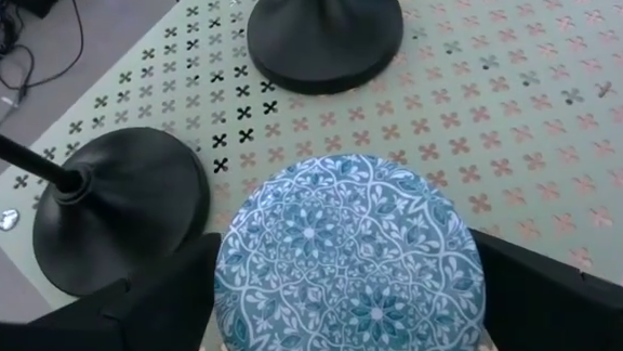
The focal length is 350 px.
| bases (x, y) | column 118, row 204 |
